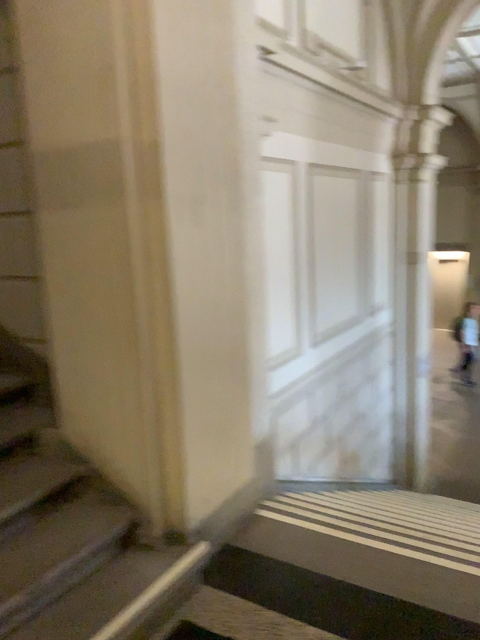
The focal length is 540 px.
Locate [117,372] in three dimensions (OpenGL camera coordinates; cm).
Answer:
(-51, -22, -221)

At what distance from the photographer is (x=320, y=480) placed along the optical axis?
15.4 feet

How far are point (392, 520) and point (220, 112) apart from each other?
242cm

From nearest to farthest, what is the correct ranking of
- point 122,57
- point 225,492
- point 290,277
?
1. point 122,57
2. point 225,492
3. point 290,277

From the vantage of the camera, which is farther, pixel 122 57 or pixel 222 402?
pixel 222 402

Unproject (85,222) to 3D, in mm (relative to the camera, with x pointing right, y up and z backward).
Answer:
(-629, 386, -2160)

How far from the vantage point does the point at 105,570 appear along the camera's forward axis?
6.98 feet

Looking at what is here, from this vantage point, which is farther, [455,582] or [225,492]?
[225,492]

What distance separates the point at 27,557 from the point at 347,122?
421cm

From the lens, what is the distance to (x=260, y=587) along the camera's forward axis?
2.18 m

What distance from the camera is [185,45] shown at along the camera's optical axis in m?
2.07

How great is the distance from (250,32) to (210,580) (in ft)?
8.58

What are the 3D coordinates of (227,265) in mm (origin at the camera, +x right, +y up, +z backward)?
(-61, 240, -2424)

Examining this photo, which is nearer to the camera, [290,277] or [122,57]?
[122,57]

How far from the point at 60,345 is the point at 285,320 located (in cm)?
186

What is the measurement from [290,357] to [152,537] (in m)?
1.96

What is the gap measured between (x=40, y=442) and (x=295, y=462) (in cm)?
225

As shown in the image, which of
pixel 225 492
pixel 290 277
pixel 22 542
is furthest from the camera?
pixel 290 277

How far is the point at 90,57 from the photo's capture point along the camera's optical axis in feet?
6.52

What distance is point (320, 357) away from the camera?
449cm

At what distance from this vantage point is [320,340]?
14.7 feet

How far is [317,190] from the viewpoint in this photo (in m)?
4.27

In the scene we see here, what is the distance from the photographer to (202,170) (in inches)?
87.0
